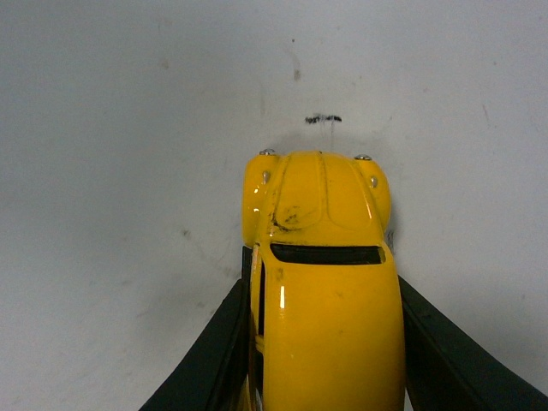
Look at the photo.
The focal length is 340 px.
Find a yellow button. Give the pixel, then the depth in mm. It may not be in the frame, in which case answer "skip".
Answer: skip
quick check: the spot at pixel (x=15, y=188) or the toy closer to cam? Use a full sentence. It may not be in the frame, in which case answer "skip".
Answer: From the camera's viewpoint, the closer of the spot at pixel (x=15, y=188) and the toy is the toy.
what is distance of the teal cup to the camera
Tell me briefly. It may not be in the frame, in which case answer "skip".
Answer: skip
